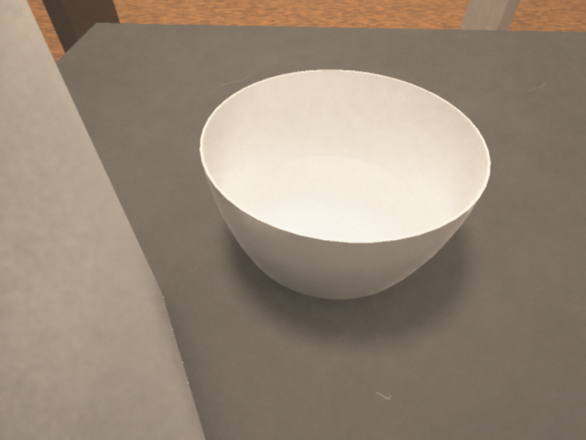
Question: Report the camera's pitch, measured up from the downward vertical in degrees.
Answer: 43

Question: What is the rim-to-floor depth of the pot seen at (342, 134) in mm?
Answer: 68

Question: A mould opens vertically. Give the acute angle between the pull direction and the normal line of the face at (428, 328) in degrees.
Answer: 0

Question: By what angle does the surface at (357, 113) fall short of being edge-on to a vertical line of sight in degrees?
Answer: 11

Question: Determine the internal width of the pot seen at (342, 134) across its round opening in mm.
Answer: 164

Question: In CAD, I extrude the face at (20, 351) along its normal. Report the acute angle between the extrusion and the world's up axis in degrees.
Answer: 90

